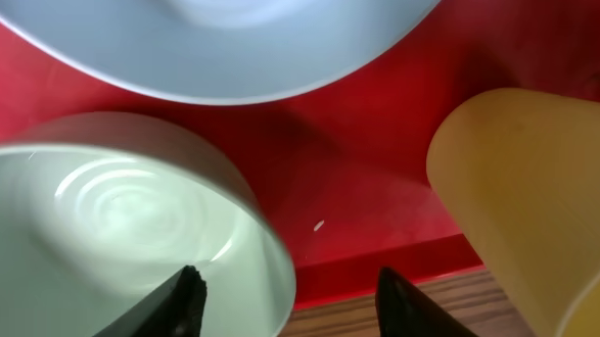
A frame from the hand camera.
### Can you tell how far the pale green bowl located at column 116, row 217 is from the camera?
13.9 cm.

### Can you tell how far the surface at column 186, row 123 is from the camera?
12.5 cm.

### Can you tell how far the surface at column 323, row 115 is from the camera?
13.4 cm.

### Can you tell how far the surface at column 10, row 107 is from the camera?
11.1 cm.

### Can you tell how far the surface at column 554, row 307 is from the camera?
8.0 cm.

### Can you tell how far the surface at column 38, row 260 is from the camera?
13.3 cm.

